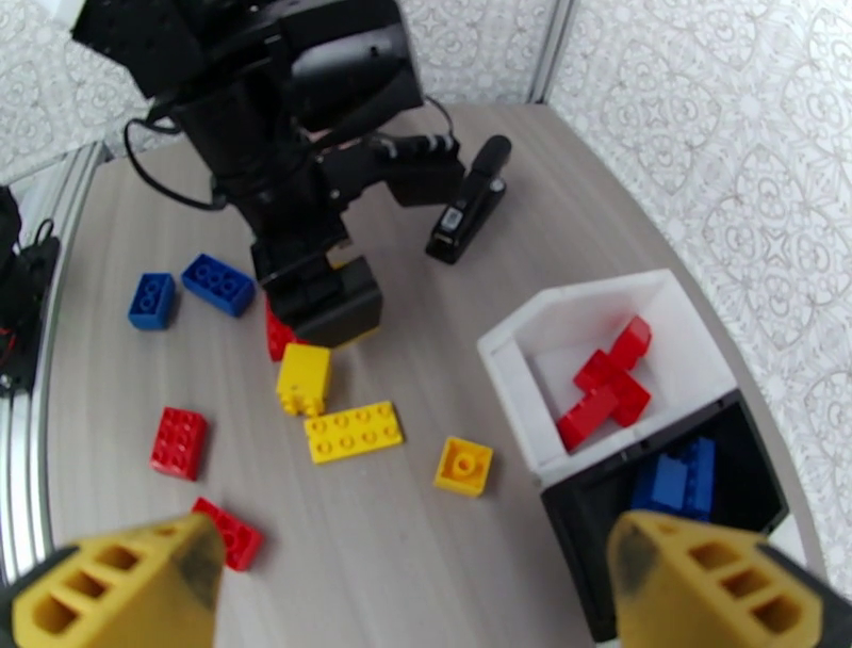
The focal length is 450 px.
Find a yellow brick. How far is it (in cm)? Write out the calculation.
Pixel: (350, 433)
Edges: (309, 443), (398, 421)
Size in pixels = √((398 − 309)² + (443 − 421)²) = 92 px
Actual size ≈ 6.5 cm
Distance from the camera = focal length × actual size ÷ size in pixels = 450 × 6.5 ÷ 92 = 31.8 cm
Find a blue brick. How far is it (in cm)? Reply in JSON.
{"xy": [223, 287], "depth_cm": 34.4}
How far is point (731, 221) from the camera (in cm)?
41.8
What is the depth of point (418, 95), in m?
0.173
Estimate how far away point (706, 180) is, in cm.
43.6
